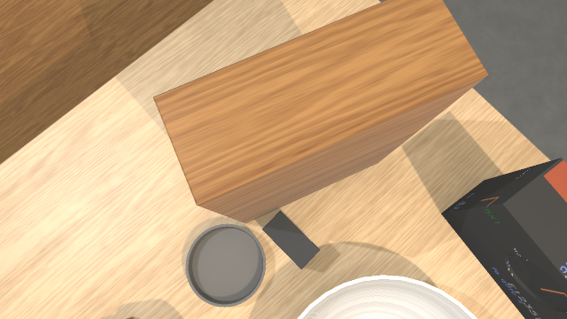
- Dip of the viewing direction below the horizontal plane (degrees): 78
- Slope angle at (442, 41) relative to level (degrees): 0
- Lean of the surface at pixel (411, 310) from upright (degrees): 50
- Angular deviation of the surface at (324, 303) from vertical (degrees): 30
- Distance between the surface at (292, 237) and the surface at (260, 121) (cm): 18
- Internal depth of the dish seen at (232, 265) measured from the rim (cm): 1
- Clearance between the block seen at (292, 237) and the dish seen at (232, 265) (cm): 1
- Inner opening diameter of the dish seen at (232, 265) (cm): 7
